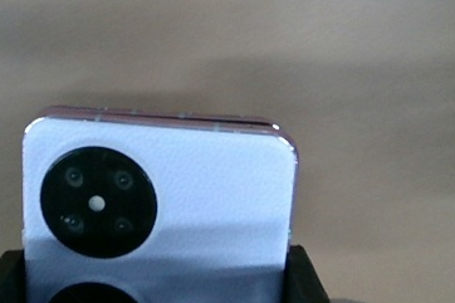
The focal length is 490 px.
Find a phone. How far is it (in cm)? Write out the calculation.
Pixel: (160, 214)
Endpoints: (24, 245), (288, 245)
Apparent span = 288 − 24 = 264 px
Actual span ≈ 7.5 cm
Depth = focal length × actual span / apparent span = 490 × 7.5 / 264 = 13.9 cm
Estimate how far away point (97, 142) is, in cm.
13.3
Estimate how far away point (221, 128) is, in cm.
13.3
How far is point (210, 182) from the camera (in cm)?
13.4
